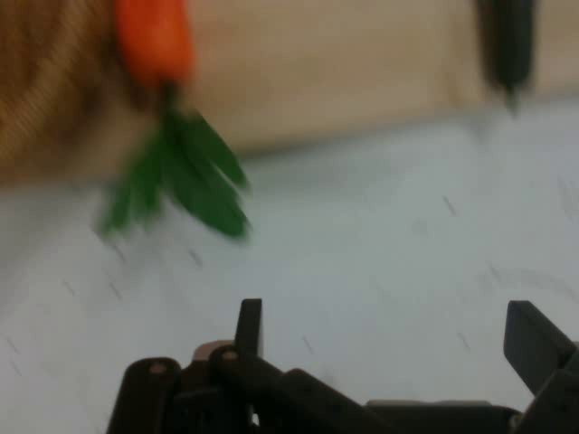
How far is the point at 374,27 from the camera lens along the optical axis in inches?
11.81

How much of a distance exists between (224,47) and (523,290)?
215 mm

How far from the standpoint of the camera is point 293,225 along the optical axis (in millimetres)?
321

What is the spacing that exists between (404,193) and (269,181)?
79mm

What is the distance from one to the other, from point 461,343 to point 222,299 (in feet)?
0.459

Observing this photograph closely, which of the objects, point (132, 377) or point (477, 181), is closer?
point (132, 377)

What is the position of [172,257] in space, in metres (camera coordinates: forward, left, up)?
(0.329, 0.071, -0.025)

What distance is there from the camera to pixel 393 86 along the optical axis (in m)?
0.301

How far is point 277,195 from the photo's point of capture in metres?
0.322

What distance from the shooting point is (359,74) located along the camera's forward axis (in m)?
0.302

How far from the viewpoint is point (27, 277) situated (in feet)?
1.111

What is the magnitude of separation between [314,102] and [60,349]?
8.41 inches

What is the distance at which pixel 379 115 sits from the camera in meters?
0.303

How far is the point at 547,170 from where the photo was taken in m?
0.305

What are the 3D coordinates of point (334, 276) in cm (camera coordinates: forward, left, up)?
(31.8, -2.6, -3.5)

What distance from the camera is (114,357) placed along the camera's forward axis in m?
0.333

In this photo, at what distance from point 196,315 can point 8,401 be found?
0.430ft

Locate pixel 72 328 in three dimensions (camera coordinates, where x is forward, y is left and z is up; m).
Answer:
(0.336, 0.132, -0.069)

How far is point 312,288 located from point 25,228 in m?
0.180

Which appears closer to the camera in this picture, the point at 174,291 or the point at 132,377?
the point at 132,377
